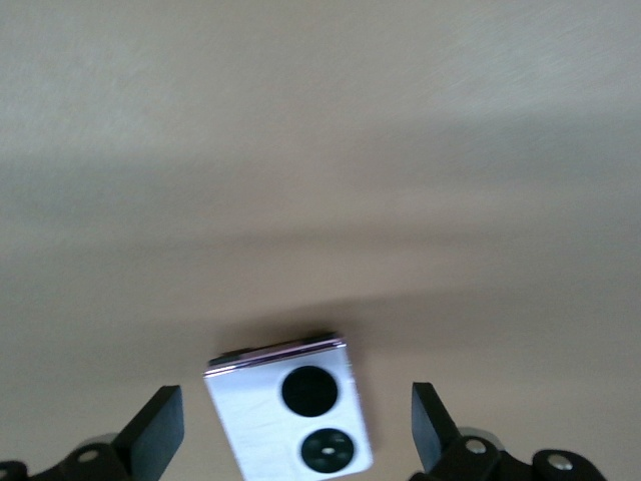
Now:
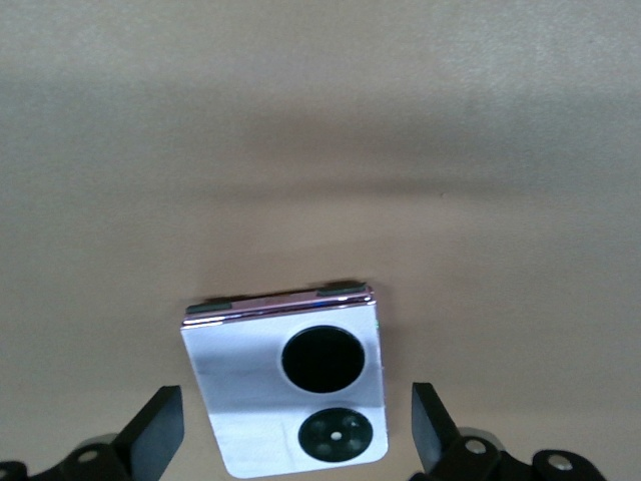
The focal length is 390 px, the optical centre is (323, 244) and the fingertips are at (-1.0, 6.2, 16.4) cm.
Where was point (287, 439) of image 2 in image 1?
[291, 456]
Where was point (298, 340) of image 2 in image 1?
[291, 378]
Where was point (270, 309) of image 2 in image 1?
[269, 356]
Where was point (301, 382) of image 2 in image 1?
[296, 410]
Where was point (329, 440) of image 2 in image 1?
[323, 455]
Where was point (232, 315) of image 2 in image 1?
[242, 363]
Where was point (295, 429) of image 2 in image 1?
[296, 448]
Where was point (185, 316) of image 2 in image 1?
[208, 367]
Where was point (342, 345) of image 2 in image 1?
[323, 379]
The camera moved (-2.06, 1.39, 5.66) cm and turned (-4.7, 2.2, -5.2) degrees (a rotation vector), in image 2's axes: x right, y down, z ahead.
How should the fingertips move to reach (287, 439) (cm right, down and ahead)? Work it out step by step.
In image 1: (291, 456)
Lens distortion: small
Corrected for the turn = (291, 456) rotated by (4.7, -2.2, 5.2) degrees = (260, 413)
Disparity in x = 260 - 287 = -27 px
Pixels from centre = 260 - 323 = -63 px
Depth = (focal length * move right - pixels from centre * move ahead) / disparity = (390 * (-2.06) - (-63) * 5.66) / (-27) = (-803.4 - (-356.58)) / (-27) = -446.82 / (-27) = 16.5 cm
Right of the camera = (x - centre x) * depth / focal length = (287 - 323) * 16.5 / 390 = -1.5 cm
Down from the camera = (y - centre y) * depth / focal length = (439 - 244) * 16.5 / 390 = 8.2 cm
Offset = (right, down, depth) - fingertips = (-1.5, 8.2, 16.5) - (-1.0, 6.2, 16.4) = (-0.5, 2.0, 0.1) cm
Would the fingertips close on that exact spot? no
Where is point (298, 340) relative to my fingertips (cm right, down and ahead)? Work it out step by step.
In image 1: (291, 378)
Lens distortion: small
Corrected for the turn = (291, 378) rotated by (4.7, -2.2, 5.2) degrees = (266, 340)
Disparity in x = 266 - 298 = -32 px
Pixels from centre = 266 - 323 = -57 px
Depth = (focal length * move right - pixels from centre * move ahead) / disparity = (390 * (-2.06) - (-57) * 5.66) / (-32) = (-803.4 - (-322.62)) / (-32) = -480.78 / (-32) = 15.0 cm
Right of the camera = (x - centre x) * depth / focal length = (298 - 323) * 15.0 / 390 = -1.0 cm
Down from the camera = (y - centre y) * depth / focal length = (340 - 244) * 15.0 / 390 = 3.7 cm
Offset = (right, down, depth) - fingertips = (-1.0, 3.7, 15.0) - (-1.0, 6.2, 16.4) = (0.0, -2.5, -1.4) cm
Would the fingertips close on that exact spot? no
